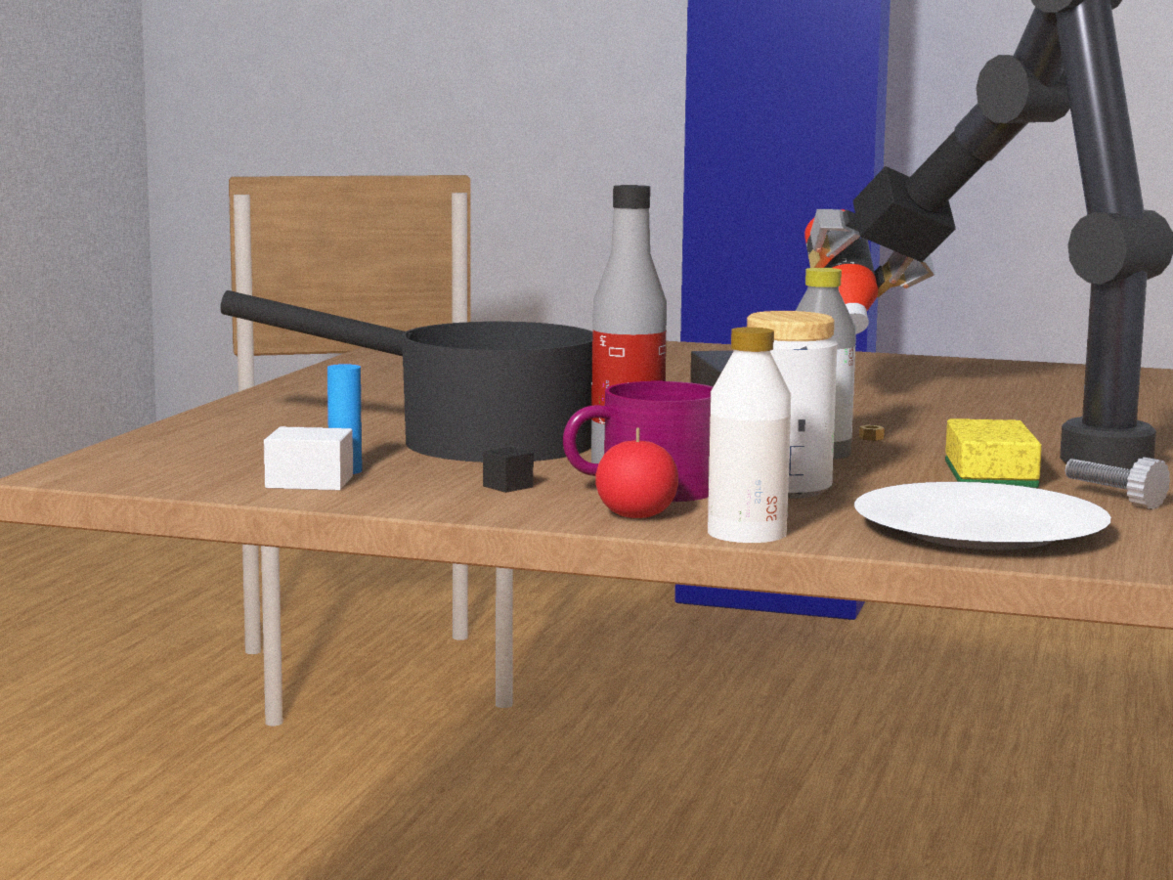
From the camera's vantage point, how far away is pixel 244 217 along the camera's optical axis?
10.786 ft

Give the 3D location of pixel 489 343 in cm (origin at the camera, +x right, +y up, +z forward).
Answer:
(-8.8, 8.8, 174.2)

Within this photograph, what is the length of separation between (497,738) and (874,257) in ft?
3.93

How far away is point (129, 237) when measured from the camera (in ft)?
16.25

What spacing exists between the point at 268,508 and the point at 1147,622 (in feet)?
2.08

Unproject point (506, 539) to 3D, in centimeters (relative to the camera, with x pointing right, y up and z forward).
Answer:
(-5.7, -7.2, 138.1)

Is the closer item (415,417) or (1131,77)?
(415,417)

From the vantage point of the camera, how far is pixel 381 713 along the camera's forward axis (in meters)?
3.15

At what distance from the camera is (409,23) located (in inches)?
176.97

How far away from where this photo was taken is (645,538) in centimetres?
135.8

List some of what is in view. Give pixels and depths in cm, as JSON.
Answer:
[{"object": "nut", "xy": [871, 432], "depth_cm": 170.4}, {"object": "cylinder", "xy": [346, 405], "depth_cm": 153.6}]

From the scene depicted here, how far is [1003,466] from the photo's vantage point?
1523mm

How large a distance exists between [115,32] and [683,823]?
294.8 cm

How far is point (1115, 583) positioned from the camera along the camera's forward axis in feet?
4.14

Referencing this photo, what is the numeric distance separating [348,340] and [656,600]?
2.19 meters

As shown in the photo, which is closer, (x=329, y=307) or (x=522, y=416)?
(x=522, y=416)

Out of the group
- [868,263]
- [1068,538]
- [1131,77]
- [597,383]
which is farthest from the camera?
[1131,77]

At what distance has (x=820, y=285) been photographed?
5.278 feet
